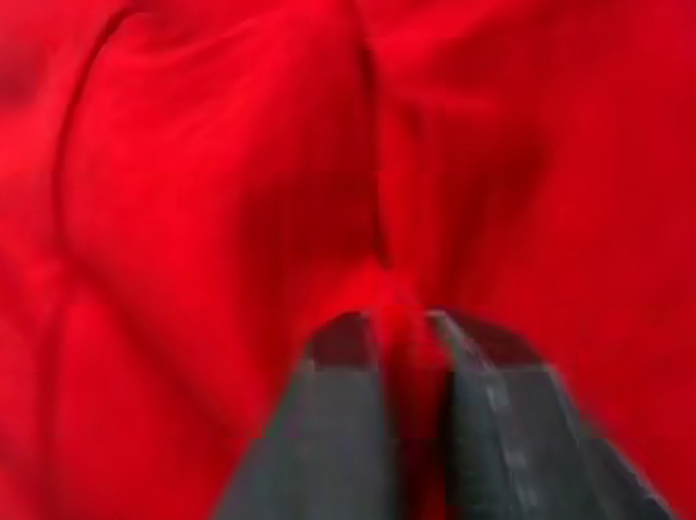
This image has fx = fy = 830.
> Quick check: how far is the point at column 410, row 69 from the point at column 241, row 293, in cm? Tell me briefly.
4.8 cm or so.
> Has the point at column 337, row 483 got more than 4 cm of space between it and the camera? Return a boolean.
true
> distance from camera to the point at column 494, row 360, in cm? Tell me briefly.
Depth: 7.8 cm.
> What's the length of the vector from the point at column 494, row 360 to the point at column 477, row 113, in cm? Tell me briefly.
Best guess: 6.0 cm.
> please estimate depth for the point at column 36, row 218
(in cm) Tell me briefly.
The depth is 13.6 cm.
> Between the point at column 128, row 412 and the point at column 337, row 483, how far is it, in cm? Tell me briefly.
Somewhere around 5.8 cm.
